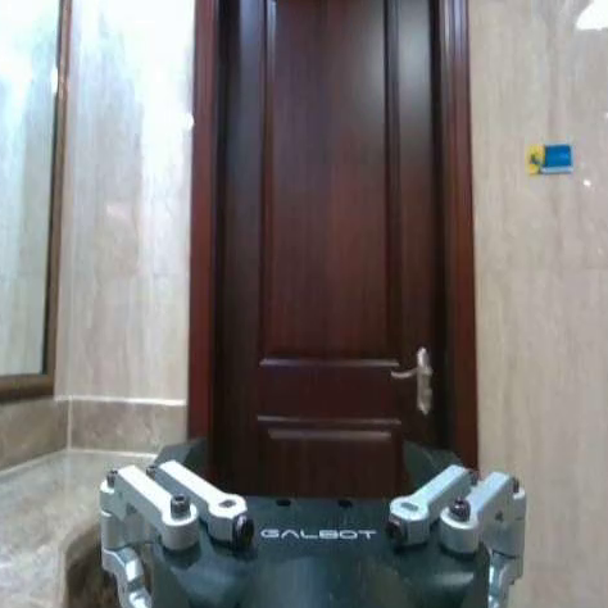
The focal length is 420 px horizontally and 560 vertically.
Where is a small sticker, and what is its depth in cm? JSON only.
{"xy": [544, 159], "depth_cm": 118.5}
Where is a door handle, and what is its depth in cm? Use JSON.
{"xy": [422, 371], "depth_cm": 123.7}
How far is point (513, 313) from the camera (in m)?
1.155
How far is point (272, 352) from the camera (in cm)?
130.3
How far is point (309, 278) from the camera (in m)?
1.313
